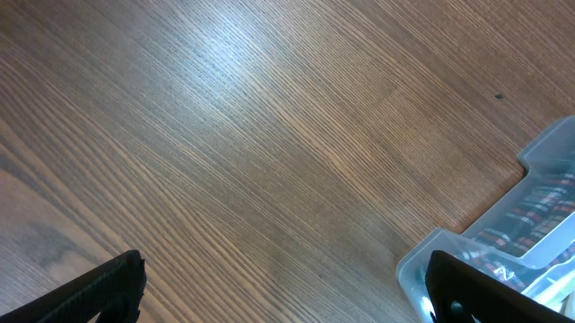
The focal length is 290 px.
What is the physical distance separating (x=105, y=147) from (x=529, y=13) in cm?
43.0

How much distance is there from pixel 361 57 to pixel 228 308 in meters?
0.284

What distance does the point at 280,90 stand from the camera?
0.923 feet

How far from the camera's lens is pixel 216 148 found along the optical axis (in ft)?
0.936

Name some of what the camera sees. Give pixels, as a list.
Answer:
- tub [426, 253]

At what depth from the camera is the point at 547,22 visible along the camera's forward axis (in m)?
0.277

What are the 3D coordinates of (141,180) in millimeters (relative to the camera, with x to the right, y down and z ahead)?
(-146, 18, 288)

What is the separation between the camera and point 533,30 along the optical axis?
0.277m

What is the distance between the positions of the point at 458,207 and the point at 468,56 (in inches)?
5.86

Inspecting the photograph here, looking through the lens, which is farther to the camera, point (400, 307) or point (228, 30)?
point (400, 307)

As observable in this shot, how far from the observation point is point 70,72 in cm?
27.9

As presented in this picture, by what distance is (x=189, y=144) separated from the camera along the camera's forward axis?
0.285 m

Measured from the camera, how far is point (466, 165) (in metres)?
0.288

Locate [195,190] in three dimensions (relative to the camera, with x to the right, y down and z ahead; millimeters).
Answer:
(-92, 28, 289)

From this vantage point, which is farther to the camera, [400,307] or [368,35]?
[400,307]

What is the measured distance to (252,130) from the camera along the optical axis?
284mm

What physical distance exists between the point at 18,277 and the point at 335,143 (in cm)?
34.9
